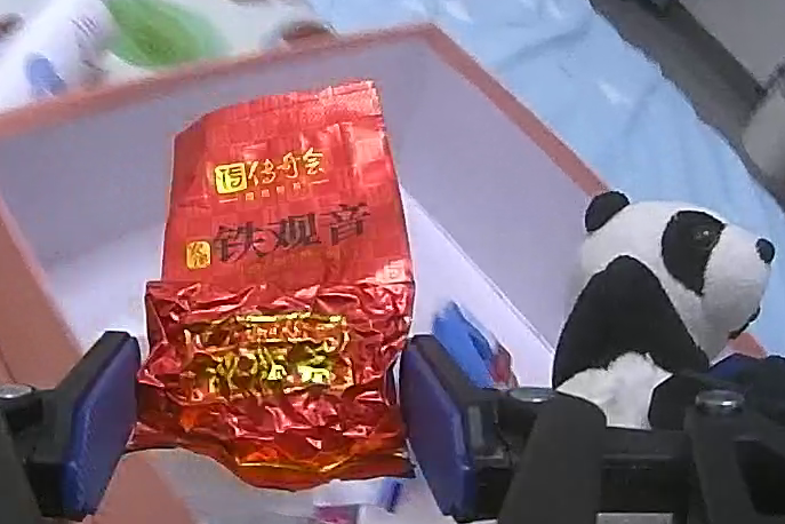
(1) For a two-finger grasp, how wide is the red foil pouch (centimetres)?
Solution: Somewhere near 5.2 cm.
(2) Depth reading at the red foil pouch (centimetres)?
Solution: The camera is 16.6 cm from the red foil pouch.
